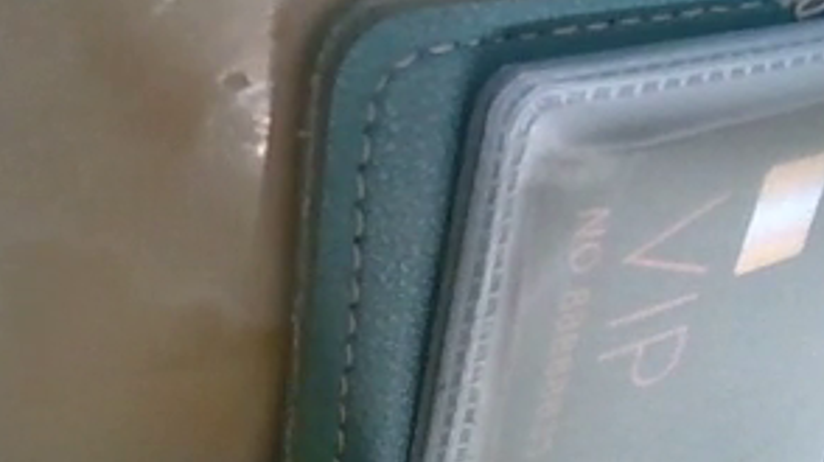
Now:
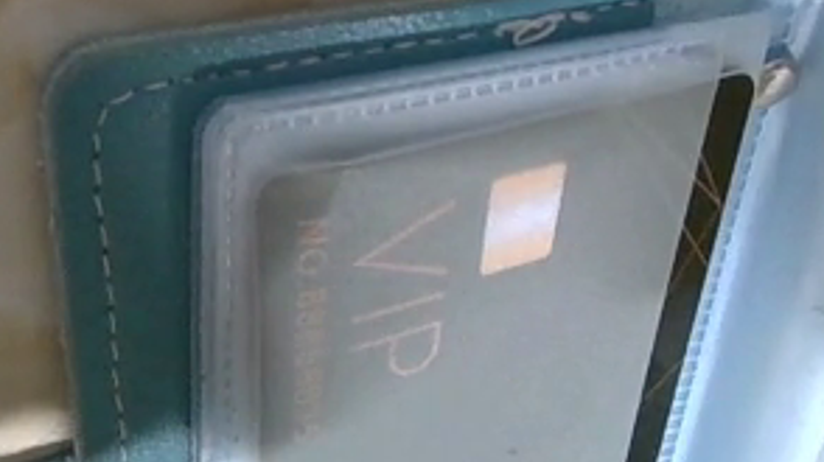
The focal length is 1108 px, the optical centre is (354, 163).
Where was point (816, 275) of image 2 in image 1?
out of view
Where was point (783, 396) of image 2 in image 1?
out of view
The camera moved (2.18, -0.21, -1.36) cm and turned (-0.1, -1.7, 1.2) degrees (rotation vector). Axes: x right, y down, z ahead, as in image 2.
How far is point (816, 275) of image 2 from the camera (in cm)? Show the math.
In image 1: out of view, so can't triangulate
Depth by eye ~ 12.5 cm
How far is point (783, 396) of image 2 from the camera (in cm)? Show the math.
In image 1: out of view, so can't triangulate
Depth by eye ~ 13.2 cm
